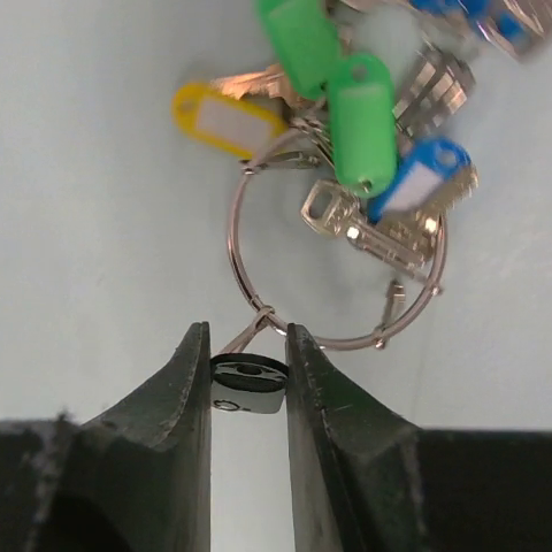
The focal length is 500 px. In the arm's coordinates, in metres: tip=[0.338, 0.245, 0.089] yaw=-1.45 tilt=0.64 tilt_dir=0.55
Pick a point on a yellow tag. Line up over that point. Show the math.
Yellow tag: at (220, 120)
Going straight down, the gripper lands at: (303, 267)
Gap right in the image ≈ -0.035 m
Gap up in the image ≈ 0.061 m
Image right, in the arm's axes = (cos(yaw), sin(yaw)) = (cos(-1.45), sin(-1.45)) = (0.121, -0.993)
Image up, in the arm's axes = (-sin(yaw), cos(yaw)) = (0.993, 0.121)
Move = gap right · image right + gap up · image up = -0.035 · (0.121, -0.993) + 0.061 · (0.993, 0.121) = (0.056, 0.042) m
Target = tip + move = (0.338, 0.245) + (0.056, 0.042) = (0.394, 0.287) m
Distance to move = √(0.056² + 0.042²) = 0.070 m
Lined up before moving (within 0.02 m)? 0.070 ≥ 0.02, so no
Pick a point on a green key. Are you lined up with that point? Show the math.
Green key: at (300, 29)
Going straight down, the gripper lands at: (303, 267)
Gap right in the image ≈ -0.002 m
Gap up in the image ≈ 0.093 m
Image right, in the arm's axes = (cos(yaw), sin(yaw)) = (cos(-1.45), sin(-1.45)) = (0.121, -0.993)
Image up, in the arm's axes = (-sin(yaw), cos(yaw)) = (0.993, 0.121)
Move = gap right · image right + gap up · image up = -0.002 · (0.121, -0.993) + 0.093 · (0.993, 0.121) = (0.092, 0.013) m
Target = tip + move = (0.338, 0.245) + (0.092, 0.013) = (0.430, 0.258) m
Distance to move = √(0.092² + 0.013²) = 0.093 m
Lined up (within 0.02 m)? 0.093 ≥ 0.02, so no
